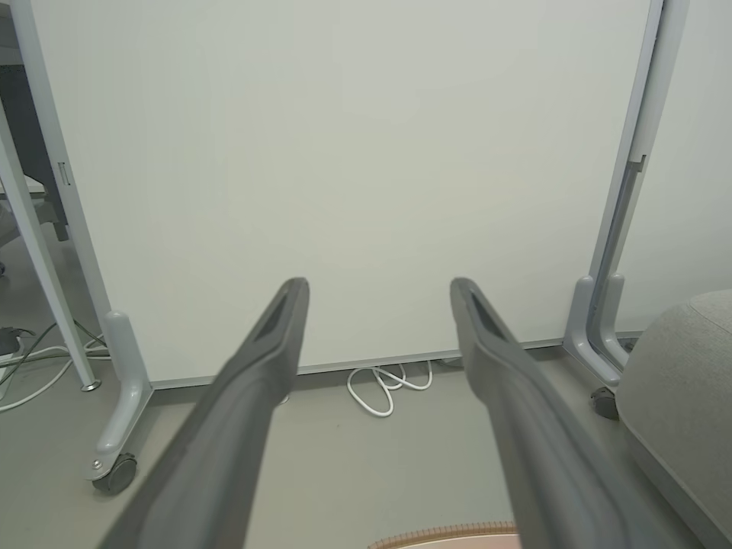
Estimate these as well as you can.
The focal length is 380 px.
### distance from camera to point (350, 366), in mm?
818 millimeters from the camera.

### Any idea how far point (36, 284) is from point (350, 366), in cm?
129.0 centimeters

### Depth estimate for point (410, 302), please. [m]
Its depth is about 0.769 meters.

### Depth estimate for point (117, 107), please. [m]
About 0.567 meters.

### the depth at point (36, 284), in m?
1.375 meters.

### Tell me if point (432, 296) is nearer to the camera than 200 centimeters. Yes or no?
Yes.

